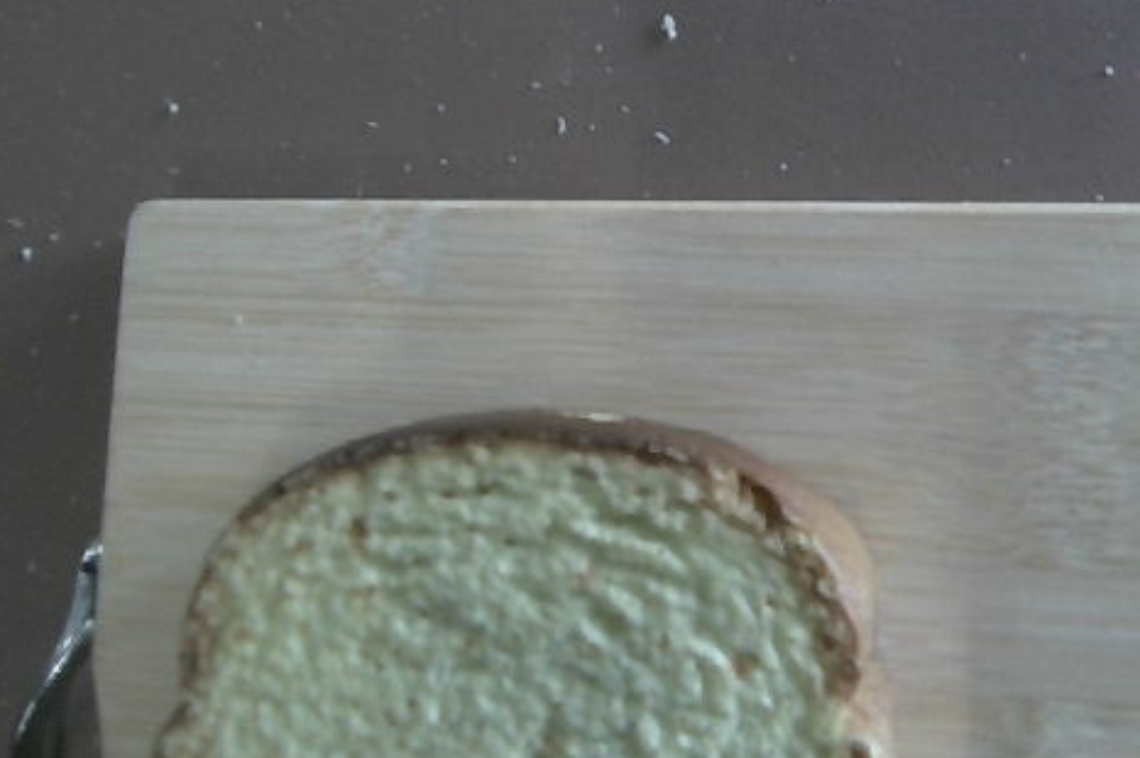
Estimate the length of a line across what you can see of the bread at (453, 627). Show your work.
Physical span ≈ 10.3 cm
Opposite edges: (184, 627), (874, 627)
Span in pixels = 874 - 184 = 690 px
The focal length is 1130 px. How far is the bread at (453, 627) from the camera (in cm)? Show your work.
Depth = focal length × physical span / span in pixels = 1130 × 10.3 / 690 = 16.9 cm
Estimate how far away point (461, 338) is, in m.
0.189
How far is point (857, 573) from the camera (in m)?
0.162
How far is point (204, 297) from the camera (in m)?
0.198
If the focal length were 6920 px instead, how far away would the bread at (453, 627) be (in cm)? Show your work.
Depth = focal length × physical span / span in pixels = 6920 × 10.3 / 690 = 103.3 cm
